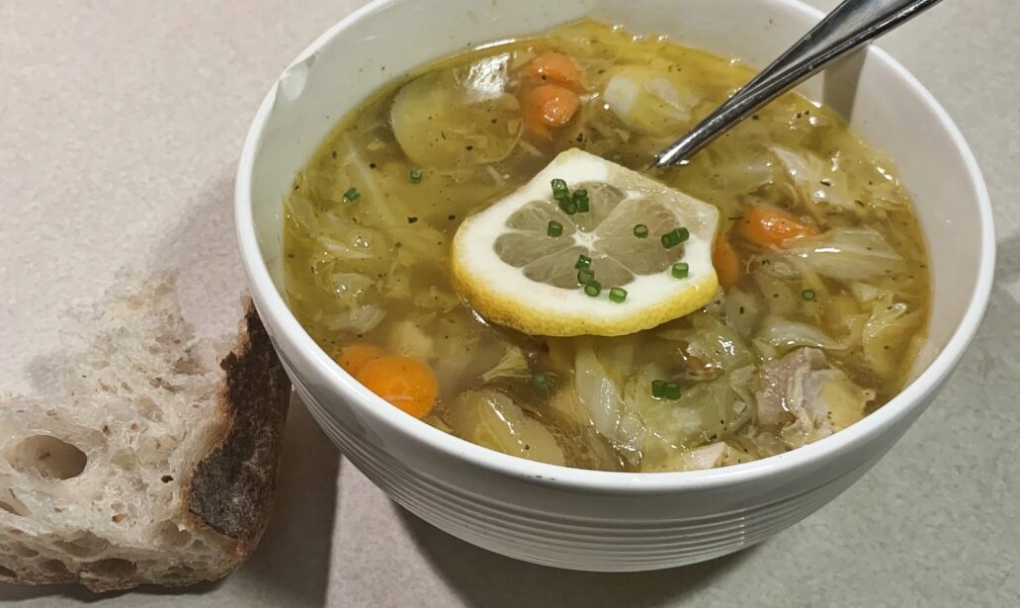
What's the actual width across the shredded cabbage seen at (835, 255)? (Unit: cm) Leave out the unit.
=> 1.1
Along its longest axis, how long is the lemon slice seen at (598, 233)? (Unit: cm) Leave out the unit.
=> 5.4
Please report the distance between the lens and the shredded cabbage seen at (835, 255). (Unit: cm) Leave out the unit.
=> 28.7
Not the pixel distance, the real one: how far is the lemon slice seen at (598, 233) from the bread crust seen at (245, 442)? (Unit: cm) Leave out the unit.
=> 8.8
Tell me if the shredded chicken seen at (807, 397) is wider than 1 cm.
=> Yes.
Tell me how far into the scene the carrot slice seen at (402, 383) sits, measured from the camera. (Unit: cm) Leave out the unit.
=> 26.1
